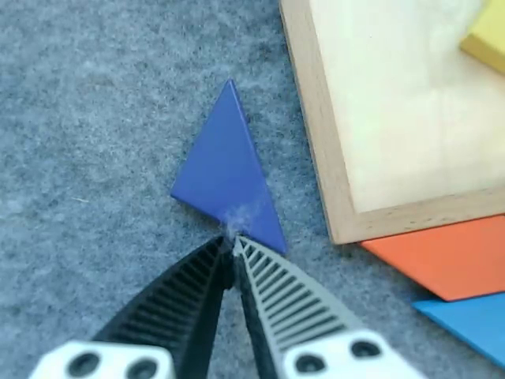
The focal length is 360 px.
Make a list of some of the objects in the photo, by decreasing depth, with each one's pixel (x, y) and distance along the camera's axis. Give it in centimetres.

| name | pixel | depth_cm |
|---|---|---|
| wooden tray | [405, 129] | 12.5 |
| blue triangle block | [222, 177] | 12.2 |
| yellow block | [484, 40] | 11.7 |
| orange block | [464, 260] | 11.2 |
| blue triangle block | [479, 322] | 11.1 |

